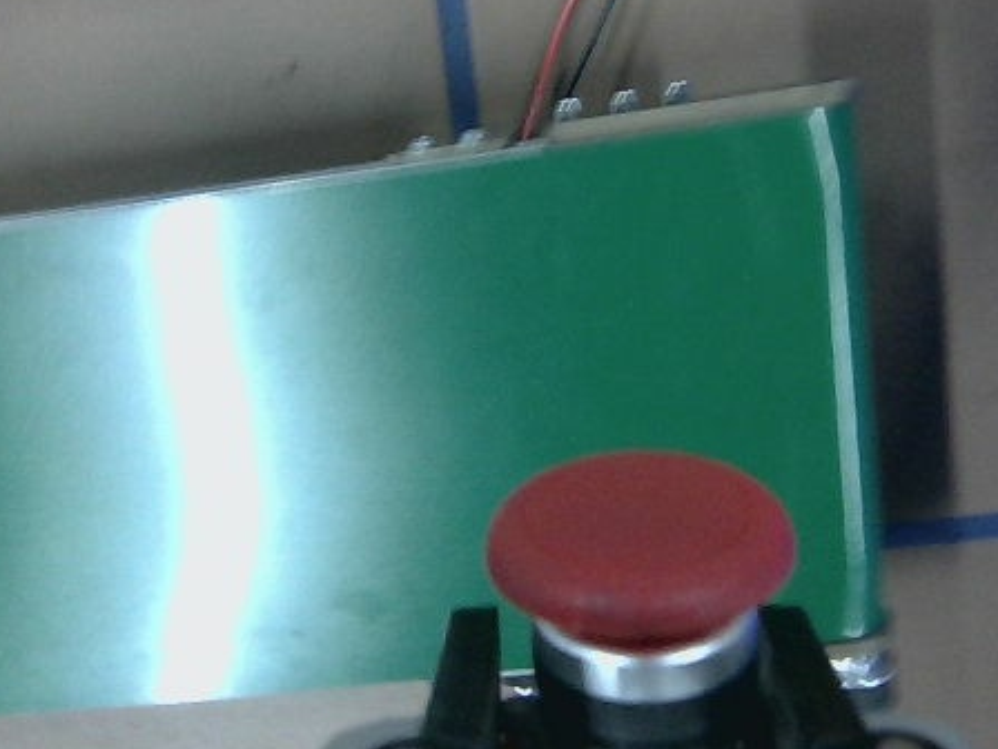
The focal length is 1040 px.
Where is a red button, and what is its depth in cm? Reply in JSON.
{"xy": [636, 549], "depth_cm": 13.7}
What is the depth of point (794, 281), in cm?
28.1
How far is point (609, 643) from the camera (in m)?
0.13
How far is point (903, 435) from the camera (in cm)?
36.9
